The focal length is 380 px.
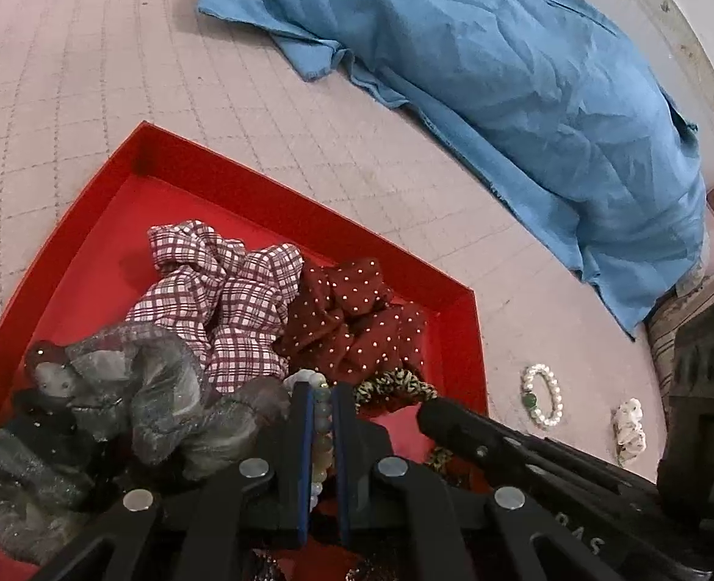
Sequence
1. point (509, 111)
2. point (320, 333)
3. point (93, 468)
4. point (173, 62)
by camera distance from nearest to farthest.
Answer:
point (93, 468), point (320, 333), point (173, 62), point (509, 111)

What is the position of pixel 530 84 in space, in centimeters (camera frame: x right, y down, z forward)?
(23.6, -27.1, 40.5)

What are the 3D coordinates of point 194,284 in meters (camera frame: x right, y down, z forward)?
(-0.062, -0.003, 0.135)

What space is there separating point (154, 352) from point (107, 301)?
7.0 centimetres

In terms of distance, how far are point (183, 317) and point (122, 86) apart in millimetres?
208

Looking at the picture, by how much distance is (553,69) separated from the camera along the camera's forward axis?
1.314 feet

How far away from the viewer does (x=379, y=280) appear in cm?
19.8

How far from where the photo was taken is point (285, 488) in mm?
72

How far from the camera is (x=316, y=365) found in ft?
0.540

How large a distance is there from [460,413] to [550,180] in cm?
47.5

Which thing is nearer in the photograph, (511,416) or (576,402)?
(511,416)

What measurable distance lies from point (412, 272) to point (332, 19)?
341 millimetres

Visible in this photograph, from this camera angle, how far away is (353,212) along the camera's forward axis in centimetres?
27.7

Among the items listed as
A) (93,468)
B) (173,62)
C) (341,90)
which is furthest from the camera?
(341,90)

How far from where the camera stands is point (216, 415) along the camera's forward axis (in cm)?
9.3

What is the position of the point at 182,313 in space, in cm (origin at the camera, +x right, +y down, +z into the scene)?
(-6.4, 0.8, 12.7)

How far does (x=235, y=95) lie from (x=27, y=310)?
0.241 metres

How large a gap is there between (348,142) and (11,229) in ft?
0.918

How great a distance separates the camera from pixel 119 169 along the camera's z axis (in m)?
0.152

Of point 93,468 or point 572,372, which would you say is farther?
point 572,372

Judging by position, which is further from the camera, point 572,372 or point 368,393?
point 572,372

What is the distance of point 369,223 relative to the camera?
0.282 m

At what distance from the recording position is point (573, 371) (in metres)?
0.379
